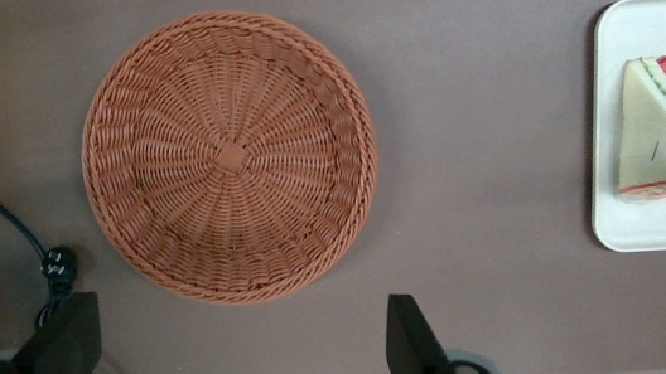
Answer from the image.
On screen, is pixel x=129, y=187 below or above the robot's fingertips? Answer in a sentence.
Pixel x=129, y=187 appears above the robot's fingertips in the 2D image.
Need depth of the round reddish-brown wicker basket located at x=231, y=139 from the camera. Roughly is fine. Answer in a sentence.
The camera sees the round reddish-brown wicker basket located at x=231, y=139 at a depth of 514mm.
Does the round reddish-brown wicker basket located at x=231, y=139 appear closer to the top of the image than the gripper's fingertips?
Yes.
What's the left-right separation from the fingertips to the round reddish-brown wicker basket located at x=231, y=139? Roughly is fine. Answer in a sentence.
To be in line with the round reddish-brown wicker basket located at x=231, y=139, the fingertips should slide 40mm left.
